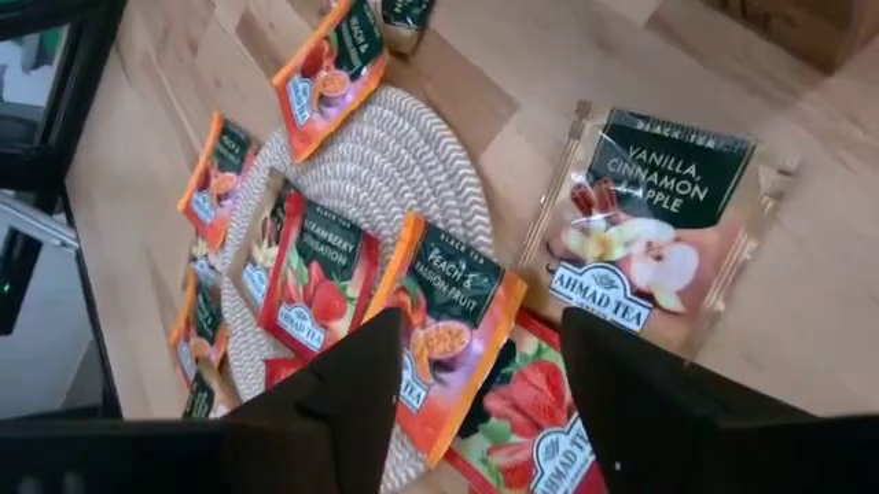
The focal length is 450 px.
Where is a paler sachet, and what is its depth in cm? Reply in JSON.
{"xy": [666, 190], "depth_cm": 13.5}
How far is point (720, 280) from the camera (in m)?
0.127
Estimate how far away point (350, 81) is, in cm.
21.3
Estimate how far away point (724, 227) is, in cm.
12.6
